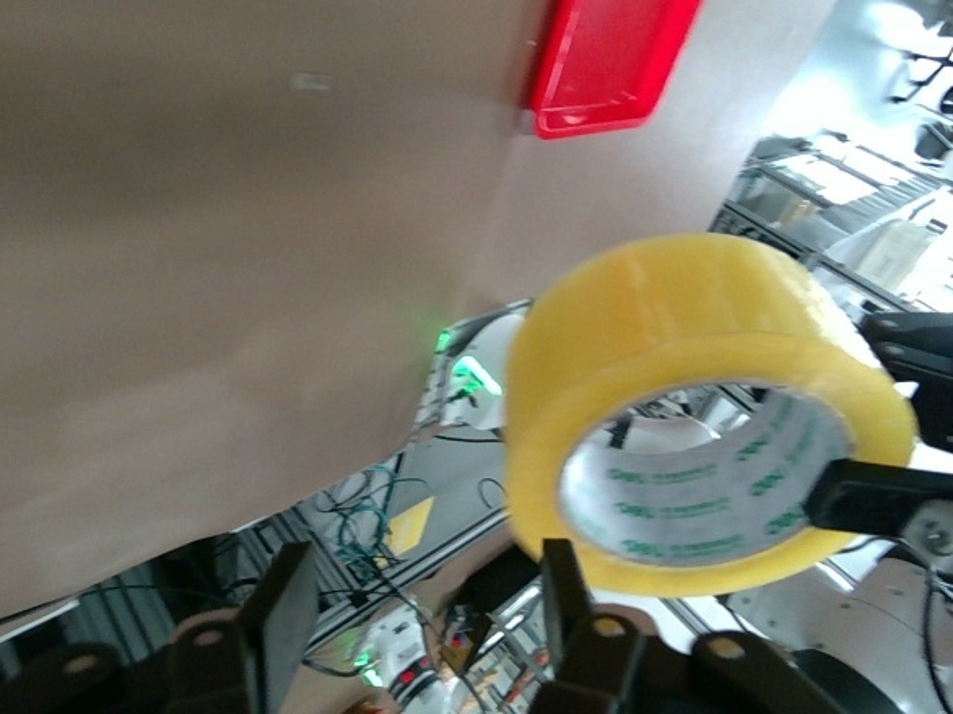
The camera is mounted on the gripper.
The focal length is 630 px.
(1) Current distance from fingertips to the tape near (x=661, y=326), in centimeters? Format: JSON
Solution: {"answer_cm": 13.4}
